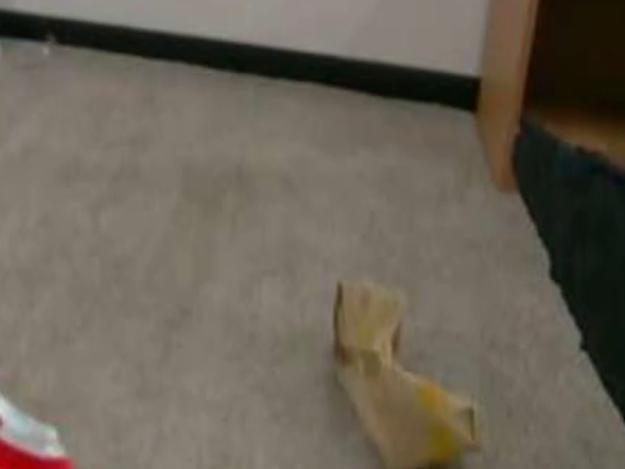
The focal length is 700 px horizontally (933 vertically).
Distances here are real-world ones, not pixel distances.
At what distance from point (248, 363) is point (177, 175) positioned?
14.84 inches

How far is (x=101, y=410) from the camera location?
0.641 meters

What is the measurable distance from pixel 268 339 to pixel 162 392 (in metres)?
0.137

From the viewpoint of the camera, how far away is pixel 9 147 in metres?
1.035

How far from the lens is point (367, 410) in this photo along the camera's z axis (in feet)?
2.162

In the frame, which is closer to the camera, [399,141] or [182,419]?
[182,419]

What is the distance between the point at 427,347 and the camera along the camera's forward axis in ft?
2.629

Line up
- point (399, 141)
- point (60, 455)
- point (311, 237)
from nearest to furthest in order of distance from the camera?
1. point (60, 455)
2. point (311, 237)
3. point (399, 141)

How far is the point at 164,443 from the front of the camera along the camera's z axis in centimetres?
62.4

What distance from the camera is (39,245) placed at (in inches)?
32.89

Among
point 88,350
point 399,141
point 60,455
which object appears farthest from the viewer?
point 399,141

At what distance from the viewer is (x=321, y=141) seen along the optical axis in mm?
1207

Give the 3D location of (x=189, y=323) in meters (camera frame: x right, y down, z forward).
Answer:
(-0.136, 0.073, 0.768)

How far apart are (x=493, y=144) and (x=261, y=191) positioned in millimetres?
402

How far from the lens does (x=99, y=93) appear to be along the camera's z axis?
1.265m

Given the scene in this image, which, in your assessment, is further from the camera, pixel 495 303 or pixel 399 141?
pixel 399 141

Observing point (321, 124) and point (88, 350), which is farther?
point (321, 124)

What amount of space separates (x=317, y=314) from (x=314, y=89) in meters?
0.656

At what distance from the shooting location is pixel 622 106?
1.264 meters

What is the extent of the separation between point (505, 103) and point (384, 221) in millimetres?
272

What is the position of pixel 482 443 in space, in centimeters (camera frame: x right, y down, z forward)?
(15.1, 14.3, 70.0)

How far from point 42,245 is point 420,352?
1.498 feet

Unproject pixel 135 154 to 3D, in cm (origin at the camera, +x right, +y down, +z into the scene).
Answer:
(-28.0, -9.5, 107.6)
